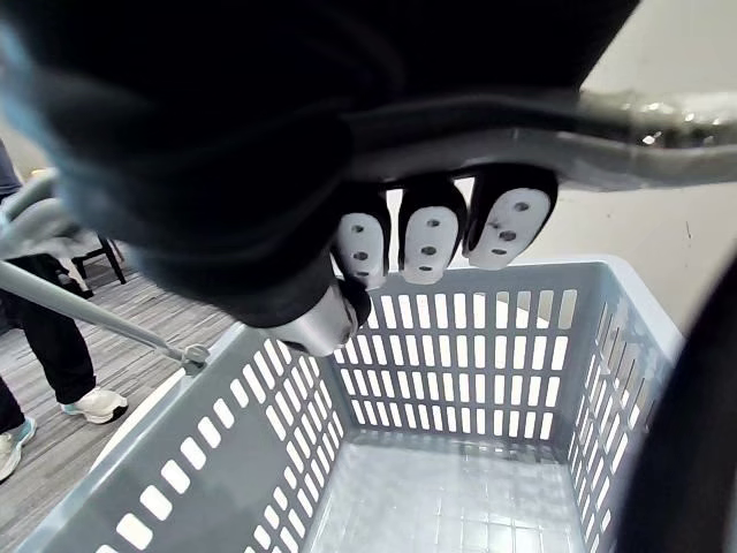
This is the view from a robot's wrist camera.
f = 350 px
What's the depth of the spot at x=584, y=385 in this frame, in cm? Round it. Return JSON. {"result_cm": 26}
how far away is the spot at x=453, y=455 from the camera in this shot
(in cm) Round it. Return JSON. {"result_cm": 32}
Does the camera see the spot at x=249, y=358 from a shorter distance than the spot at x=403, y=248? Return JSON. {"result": false}
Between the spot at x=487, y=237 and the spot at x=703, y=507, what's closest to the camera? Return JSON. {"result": "spot at x=487, y=237"}
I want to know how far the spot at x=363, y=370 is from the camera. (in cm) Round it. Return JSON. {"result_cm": 33}
